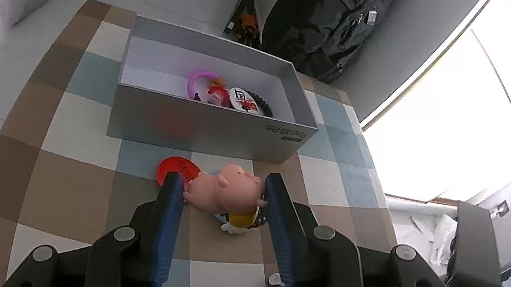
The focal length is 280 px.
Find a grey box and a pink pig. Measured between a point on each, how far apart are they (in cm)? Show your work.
Grey box: pixel (154, 110), depth ≈ 19.8 cm
Pink pig: pixel (234, 189), depth ≈ 10.9 cm
Offset in the image plane ≈ 6.4 cm
Depth offset = 19.8 - 10.9 = 8.9 cm
Distance = sqrt(offset in the image plane^2 + depth offset^2) = sqrt(6.4^2 + 8.9^2) = 11.0 cm
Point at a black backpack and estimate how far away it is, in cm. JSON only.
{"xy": [329, 8], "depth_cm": 50.5}
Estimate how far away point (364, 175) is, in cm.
33.3
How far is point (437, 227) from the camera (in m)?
1.04
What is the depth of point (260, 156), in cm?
26.7
